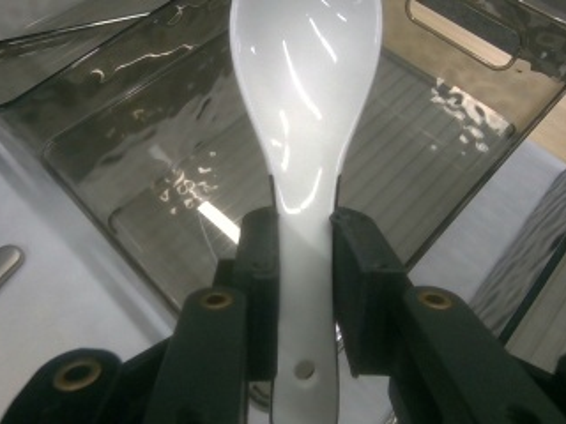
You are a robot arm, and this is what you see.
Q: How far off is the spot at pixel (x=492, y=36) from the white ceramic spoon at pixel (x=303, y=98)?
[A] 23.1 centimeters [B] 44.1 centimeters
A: A
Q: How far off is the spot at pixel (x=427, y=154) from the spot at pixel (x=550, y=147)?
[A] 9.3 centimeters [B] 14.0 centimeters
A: A
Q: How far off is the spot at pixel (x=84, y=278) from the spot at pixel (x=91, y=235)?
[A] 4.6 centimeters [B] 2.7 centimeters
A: B
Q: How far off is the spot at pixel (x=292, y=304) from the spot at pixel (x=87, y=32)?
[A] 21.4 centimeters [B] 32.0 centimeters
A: B
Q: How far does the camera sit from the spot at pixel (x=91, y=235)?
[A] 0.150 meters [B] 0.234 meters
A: B
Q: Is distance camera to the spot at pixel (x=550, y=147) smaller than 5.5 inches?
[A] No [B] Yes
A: A
